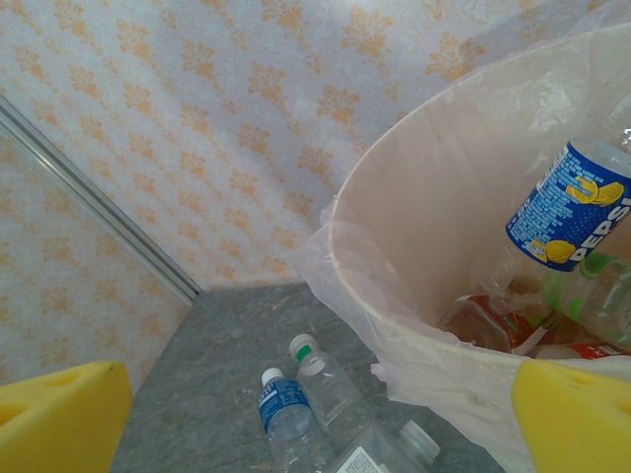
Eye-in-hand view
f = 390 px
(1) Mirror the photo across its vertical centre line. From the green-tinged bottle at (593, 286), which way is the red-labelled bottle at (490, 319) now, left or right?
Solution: Right.
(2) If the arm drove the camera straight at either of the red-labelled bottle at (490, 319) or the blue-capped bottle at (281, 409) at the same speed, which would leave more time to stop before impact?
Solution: The blue-capped bottle.
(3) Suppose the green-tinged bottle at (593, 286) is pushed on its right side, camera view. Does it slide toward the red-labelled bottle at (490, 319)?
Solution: Yes.
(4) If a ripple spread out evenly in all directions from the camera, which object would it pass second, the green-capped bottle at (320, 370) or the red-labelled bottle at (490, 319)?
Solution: The green-capped bottle.
